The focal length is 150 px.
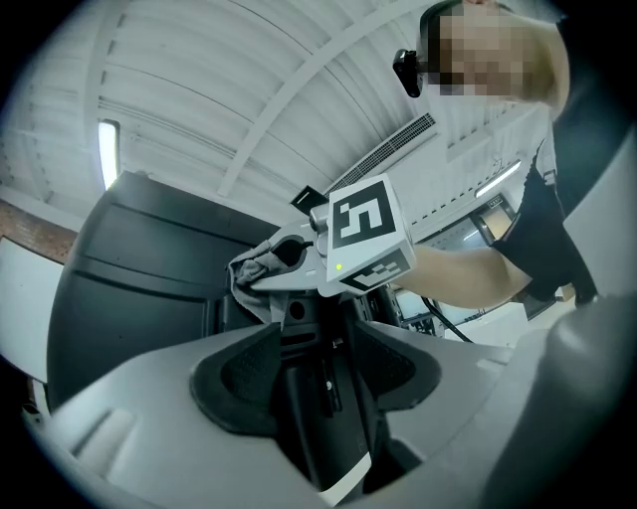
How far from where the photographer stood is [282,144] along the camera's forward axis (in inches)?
48.75

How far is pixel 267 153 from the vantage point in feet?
4.214

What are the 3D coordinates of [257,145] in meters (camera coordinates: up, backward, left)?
(1.007, -1.190, 0.578)

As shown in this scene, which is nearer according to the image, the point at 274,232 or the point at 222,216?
the point at 222,216

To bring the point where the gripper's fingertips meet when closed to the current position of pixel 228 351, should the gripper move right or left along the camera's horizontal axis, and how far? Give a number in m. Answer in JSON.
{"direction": "left", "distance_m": 0.044}

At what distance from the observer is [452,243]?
2916mm

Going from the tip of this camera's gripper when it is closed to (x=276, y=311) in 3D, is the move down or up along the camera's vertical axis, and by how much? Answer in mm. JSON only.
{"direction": "down", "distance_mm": 28}

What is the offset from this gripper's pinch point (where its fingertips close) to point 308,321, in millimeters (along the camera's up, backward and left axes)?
(-67, -135, 26)

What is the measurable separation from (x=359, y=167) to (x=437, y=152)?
90.9cm

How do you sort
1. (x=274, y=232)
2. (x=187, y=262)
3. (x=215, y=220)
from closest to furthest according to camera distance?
(x=187, y=262) → (x=215, y=220) → (x=274, y=232)

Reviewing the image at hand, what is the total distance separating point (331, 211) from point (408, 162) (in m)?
1.734

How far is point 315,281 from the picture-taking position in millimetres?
152

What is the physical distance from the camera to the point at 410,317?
314.8 cm

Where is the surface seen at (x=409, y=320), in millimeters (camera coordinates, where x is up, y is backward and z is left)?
(-1666, -3125, -2196)

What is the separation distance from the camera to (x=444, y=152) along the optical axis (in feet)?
3.883

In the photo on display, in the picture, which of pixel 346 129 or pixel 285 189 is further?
pixel 285 189

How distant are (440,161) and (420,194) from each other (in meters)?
1.063

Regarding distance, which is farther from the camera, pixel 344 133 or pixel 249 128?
pixel 344 133

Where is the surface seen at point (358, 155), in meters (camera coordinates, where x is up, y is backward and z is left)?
(1.087, -1.494, -0.452)

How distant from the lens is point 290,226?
0.650 feet

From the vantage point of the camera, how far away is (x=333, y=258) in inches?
4.63

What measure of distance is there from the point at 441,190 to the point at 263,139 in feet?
9.909

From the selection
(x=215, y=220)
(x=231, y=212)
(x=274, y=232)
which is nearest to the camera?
(x=215, y=220)

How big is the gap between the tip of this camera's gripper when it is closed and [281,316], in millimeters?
109

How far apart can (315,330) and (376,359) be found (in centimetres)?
19.9

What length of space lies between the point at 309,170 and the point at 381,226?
1724 mm

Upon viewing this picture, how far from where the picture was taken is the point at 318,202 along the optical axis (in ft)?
1.866
